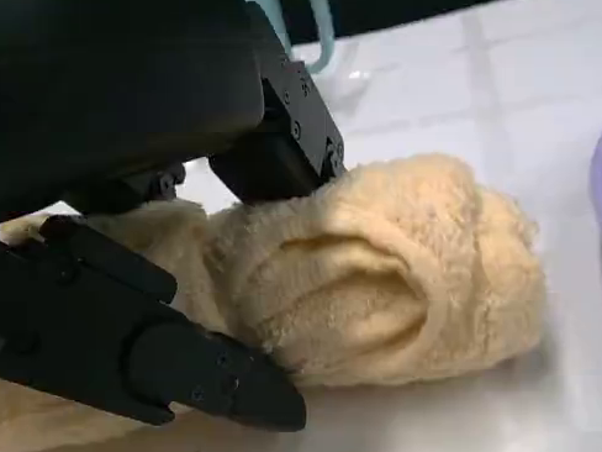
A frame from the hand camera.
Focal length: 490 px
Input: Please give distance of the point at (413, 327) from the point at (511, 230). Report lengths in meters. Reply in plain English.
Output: Straight-line distance, the point at (413, 327) to the point at (511, 230): 0.034 m.
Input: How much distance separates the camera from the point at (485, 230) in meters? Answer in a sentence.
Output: From the viewpoint of this photo, the point at (485, 230) is 0.120 m away.
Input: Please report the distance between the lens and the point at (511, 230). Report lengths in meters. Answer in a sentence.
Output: The point at (511, 230) appears at a camera distance of 0.121 m.
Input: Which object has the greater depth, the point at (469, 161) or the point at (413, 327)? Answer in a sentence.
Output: Between the point at (469, 161) and the point at (413, 327), the greater distance from the camera belongs to the point at (469, 161).
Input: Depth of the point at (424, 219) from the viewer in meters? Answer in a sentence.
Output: From the lens, the point at (424, 219) is about 0.113 m away.
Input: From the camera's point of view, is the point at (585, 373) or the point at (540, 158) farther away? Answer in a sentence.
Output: Ranking the point at (540, 158) and the point at (585, 373) by depth, the farther comes out as the point at (540, 158).
